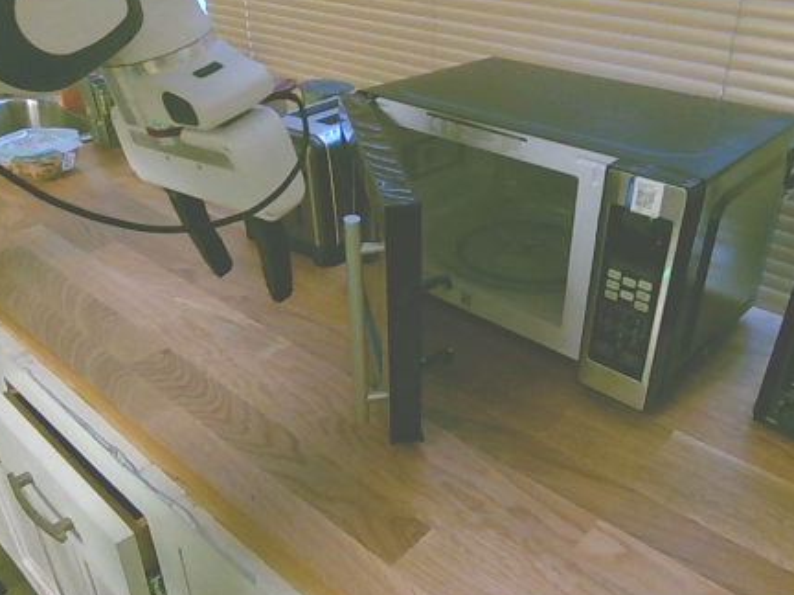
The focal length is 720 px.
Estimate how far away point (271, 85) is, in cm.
51.1
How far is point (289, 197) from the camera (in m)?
0.53
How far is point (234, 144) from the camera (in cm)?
49.6
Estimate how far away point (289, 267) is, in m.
0.62
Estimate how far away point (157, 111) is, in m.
0.51
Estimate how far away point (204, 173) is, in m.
0.56
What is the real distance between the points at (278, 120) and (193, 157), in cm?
8.6
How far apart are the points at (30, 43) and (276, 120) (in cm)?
16.1
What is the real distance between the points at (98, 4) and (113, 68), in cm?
7.9
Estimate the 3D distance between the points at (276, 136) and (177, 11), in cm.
10.5
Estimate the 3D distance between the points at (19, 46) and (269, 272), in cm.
25.4
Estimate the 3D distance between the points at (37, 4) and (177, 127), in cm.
14.2
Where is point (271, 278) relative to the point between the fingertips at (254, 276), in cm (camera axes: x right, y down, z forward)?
2.4, 0.3, -4.5
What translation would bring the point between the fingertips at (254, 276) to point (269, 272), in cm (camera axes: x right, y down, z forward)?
2.3, -0.2, -4.9
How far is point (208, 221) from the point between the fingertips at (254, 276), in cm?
6.4
